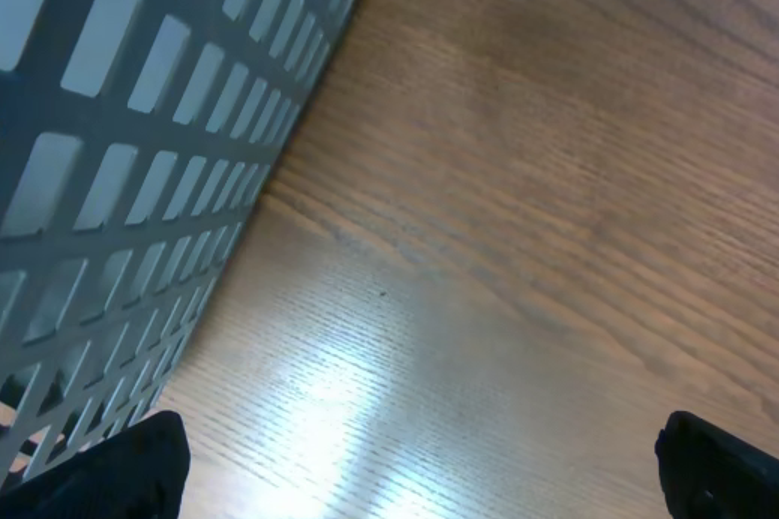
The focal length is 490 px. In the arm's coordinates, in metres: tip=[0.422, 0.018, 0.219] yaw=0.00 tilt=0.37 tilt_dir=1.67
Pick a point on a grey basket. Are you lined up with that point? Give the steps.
Grey basket: pixel (119, 102)
Going straight down, the gripper lands at: (429, 290)
Error right in the image: about -0.077 m
Error up in the image: about 0.073 m
Image right, in the arm's axes = (cos(yaw), sin(yaw)) = (cos(0.00), sin(0.00)) = (1.000, 0.000)
Image up, in the arm's axes = (-sin(yaw), cos(yaw)) = (0.000, 1.000)
Move = error right * image right + error up * image up = -0.077 * (1.000, 0.000) + 0.073 * (0.000, 1.000) = (-0.077, 0.073) m
Goal = tip + move = (0.422, 0.018) + (-0.077, 0.073) = (0.345, 0.091) m
Length of the move = sqrt((-0.077)^2 + 0.073^2) = 0.106 m
Lined up (within 0.02 m)? 0.106 >= 0.02, so no
